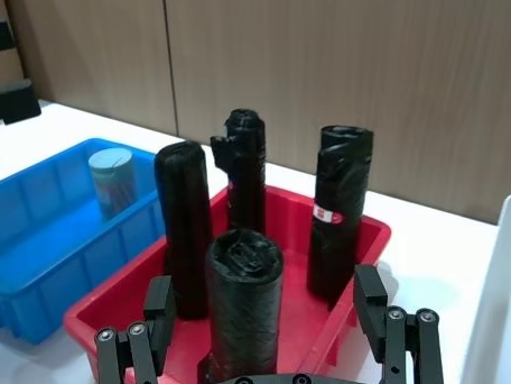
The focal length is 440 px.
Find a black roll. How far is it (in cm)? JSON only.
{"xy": [182, 181], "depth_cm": 33.9}
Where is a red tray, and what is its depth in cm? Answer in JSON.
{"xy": [119, 291], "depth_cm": 35.5}
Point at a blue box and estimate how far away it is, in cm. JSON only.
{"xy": [22, 246], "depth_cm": 49.2}
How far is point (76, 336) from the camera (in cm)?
30.5
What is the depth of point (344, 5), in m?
0.517
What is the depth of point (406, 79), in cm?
51.4
